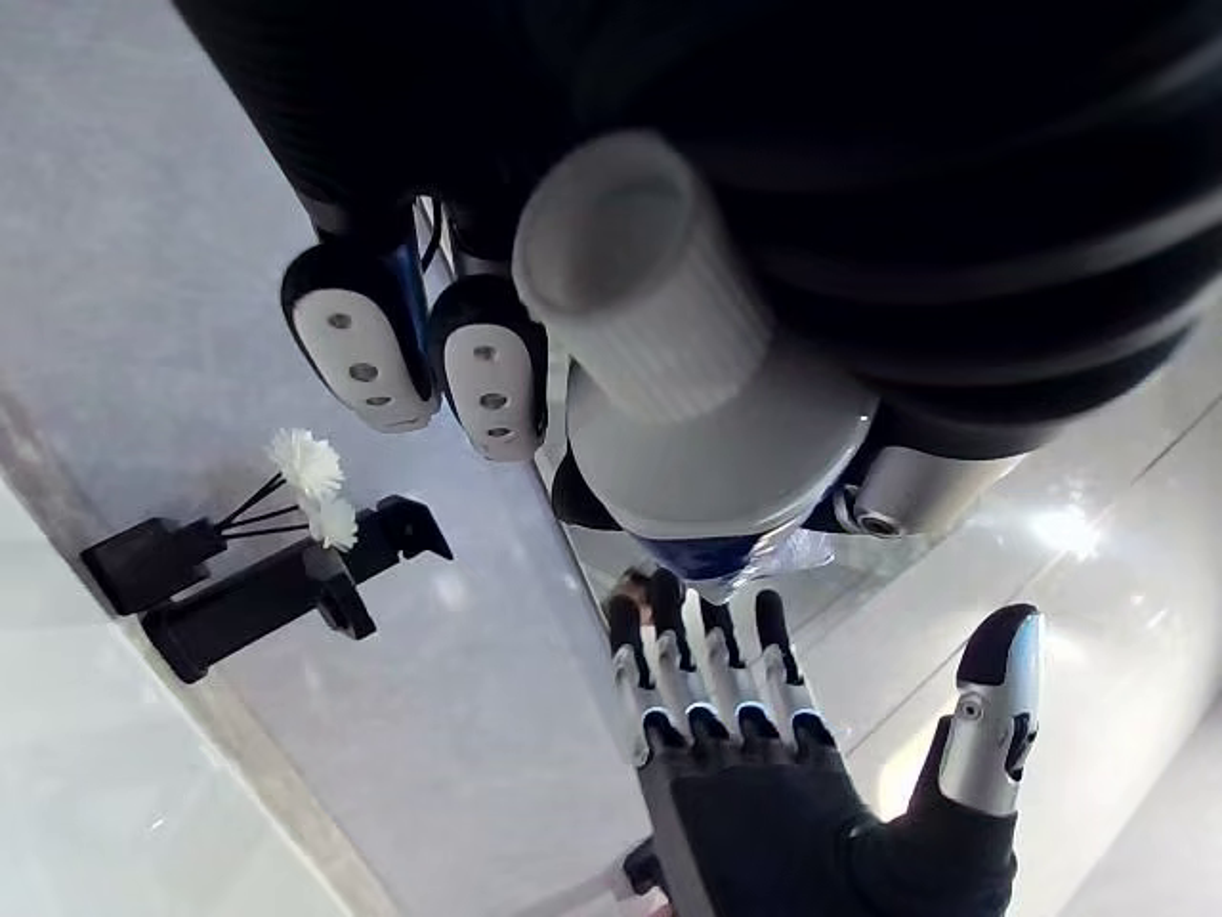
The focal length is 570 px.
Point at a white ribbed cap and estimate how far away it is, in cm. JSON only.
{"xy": [625, 266], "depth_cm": 5.4}
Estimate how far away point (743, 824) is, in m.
0.170
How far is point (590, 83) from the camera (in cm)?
5.6
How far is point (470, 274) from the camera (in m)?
0.100
